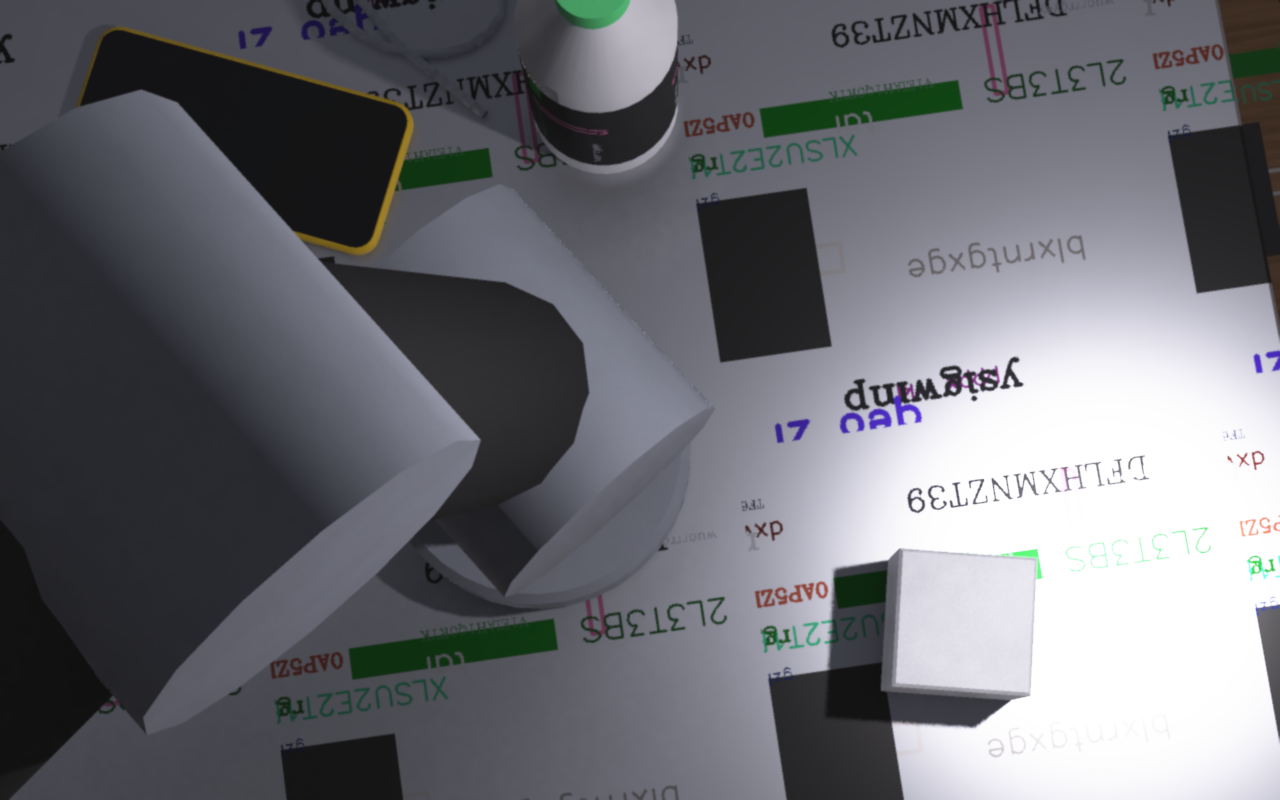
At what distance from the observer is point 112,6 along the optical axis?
3.534 feet

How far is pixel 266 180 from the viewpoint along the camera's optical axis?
3.462 feet

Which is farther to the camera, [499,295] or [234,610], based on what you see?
[499,295]

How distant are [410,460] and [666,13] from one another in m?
0.46

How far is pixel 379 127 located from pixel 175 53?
9.8cm

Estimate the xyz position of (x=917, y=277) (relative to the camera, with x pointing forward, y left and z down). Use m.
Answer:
(1.052, -0.122, -0.054)

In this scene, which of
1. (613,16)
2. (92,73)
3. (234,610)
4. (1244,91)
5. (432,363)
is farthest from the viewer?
(1244,91)

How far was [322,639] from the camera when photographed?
40.63 inches

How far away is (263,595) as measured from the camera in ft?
1.67

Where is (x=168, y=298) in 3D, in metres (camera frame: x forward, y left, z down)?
(0.512, 0.101, -0.022)

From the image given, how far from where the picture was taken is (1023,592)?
3.195 feet

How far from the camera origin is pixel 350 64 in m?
1.07

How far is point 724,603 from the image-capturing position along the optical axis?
1032 millimetres

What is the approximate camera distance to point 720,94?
1.07 metres

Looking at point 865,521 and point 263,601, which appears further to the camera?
point 865,521

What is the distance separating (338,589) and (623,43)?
0.40 m

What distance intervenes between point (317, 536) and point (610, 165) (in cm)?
56.5

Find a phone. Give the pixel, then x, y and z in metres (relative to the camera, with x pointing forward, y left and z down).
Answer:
(273, 131), at (1.059, 0.162, -0.119)
